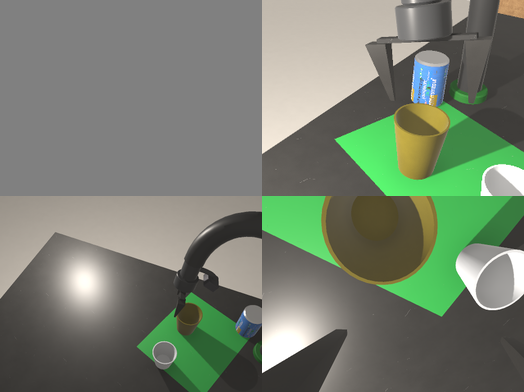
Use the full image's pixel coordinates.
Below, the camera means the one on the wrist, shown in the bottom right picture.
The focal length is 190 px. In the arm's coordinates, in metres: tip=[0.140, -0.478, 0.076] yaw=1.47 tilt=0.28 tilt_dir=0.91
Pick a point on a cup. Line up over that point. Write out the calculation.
Cup: pixel (379, 230)
Where the gripper would land: (390, 256)
Error right in the image ≈ -0.014 m
Error up in the image ≈ 0.035 m
Image right, in the arm's axes = (cos(yaw), sin(yaw)) = (cos(1.47), sin(1.47)) = (0.101, 0.995)
Image up, in the arm's axes = (-sin(yaw), cos(yaw)) = (-0.995, 0.101)
Move = error right × image right + error up × image up = -0.014 × (0.101, 0.995) + 0.035 × (-0.995, 0.101) = (-0.036, -0.010) m
New position = tip + move = (0.140, -0.478) + (-0.036, -0.010) = (0.104, -0.488) m
Length of the move = √((-0.036)² + (-0.010)²) = 0.037 m
Lined up to begin with (within 0.02 m)? 0.037 ≥ 0.02, so no
